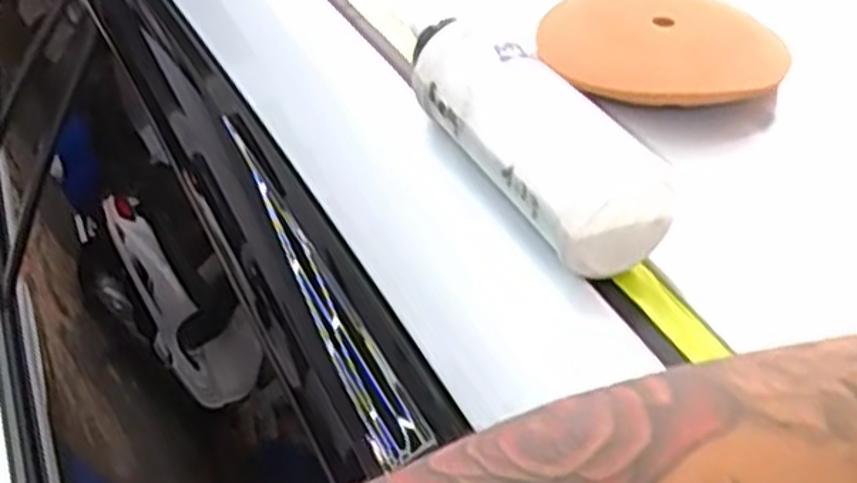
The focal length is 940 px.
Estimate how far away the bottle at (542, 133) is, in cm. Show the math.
Endpoints: (429, 26), (653, 251)
True size ~ 15.1 cm
Size in pixels = sqrt((653 - 429)**2 + (251 - 26)**2) = 317 px
Depth = focal length * true size / size in pixels = 940 * 15.1 / 317 = 44.8 cm
